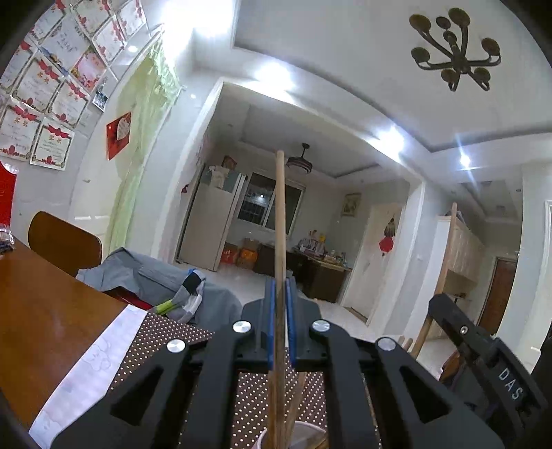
Query: Please identify which of the spot at (317, 89) and the upright wooden chopstick at (280, 221) is nearest the camera.
(A) the spot at (317, 89)
(B) the upright wooden chopstick at (280, 221)
Result: B
Query: Determine the distance from the upright wooden chopstick at (280, 221) to the spot at (127, 131).
(A) 62cm
(B) 127cm
(C) 89cm
(D) 181cm
Result: D
Query: Is the spot at (127, 131) nearer to the point the photo was taken from than the spot at (156, 151)?
(A) No
(B) Yes
Result: B
Query: How far is it from the spot at (317, 89) over to the spot at (235, 107)?
(A) 219cm
(B) 141cm
Result: B
